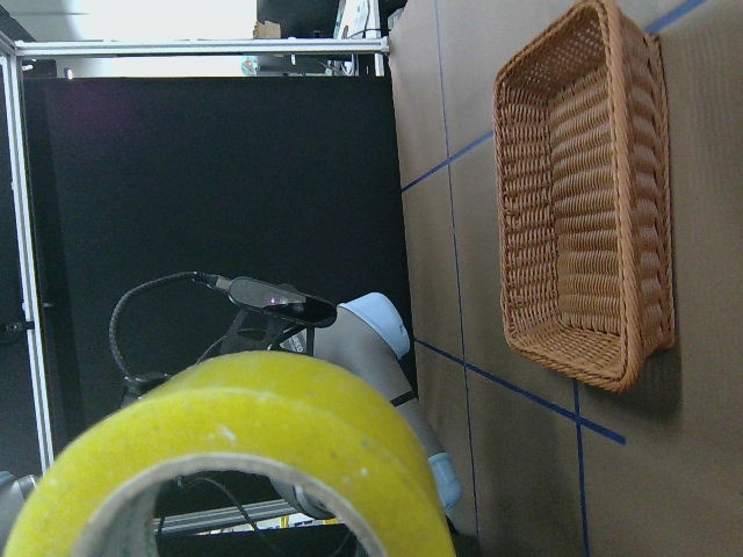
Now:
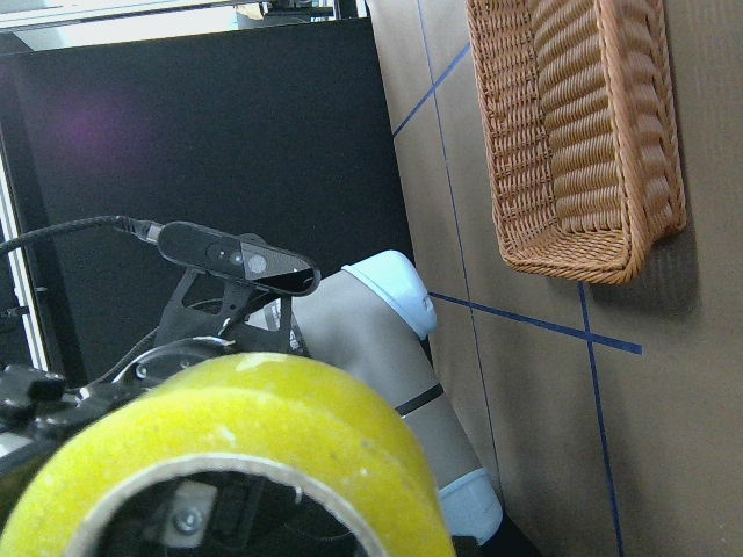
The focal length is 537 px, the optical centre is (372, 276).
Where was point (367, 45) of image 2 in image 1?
[385, 104]
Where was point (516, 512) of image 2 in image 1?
out of view
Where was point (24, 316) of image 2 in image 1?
[29, 330]
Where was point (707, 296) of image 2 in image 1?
[687, 409]
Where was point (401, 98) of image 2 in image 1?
[414, 159]
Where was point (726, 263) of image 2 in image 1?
[705, 385]
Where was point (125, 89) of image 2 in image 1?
[152, 122]
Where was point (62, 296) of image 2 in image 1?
[66, 312]
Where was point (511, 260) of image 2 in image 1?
[514, 344]
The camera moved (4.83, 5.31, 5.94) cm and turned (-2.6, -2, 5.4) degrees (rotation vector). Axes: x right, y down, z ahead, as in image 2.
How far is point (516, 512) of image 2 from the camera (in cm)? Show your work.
Same point in image 1: out of view, so can't triangulate
Depth by eye ≈ 95.3 cm
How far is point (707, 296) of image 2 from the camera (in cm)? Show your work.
Same point in image 1: (687, 409)
Lens distortion: small
Without the rotation = (687, 409) rotated by (2.6, 2, -5.4) degrees = (720, 355)
Shift in y = 355 - 296 = 59 px
Pixels from centre = 355 - 276 = 79 px
Depth = (focal length * move down - pixels from centre * move ahead) / shift = (537 * 5.31 - 79 * 5.94) / 59 = (2851.47 - 469.26) / 59 = 2382.21 / 59 = 40.4 cm
